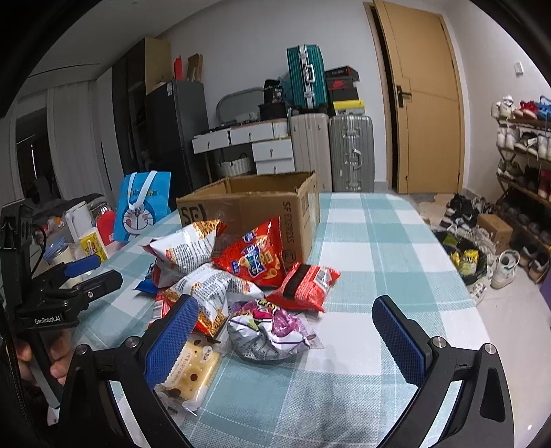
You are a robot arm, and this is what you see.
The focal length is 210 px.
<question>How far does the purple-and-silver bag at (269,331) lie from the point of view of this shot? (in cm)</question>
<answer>I'd say 14.5 centimetres.</answer>
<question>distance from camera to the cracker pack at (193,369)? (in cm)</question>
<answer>Maybe 15.4 centimetres.</answer>
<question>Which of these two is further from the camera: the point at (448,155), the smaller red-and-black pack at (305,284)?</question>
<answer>Farther: the point at (448,155)</answer>
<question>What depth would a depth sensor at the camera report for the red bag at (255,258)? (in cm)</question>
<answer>Close to 23.2 centimetres.</answer>
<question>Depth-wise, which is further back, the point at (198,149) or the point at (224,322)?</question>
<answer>The point at (198,149) lies farther out.</answer>
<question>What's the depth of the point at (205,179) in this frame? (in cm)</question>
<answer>Estimated at 210.8 centimetres.</answer>
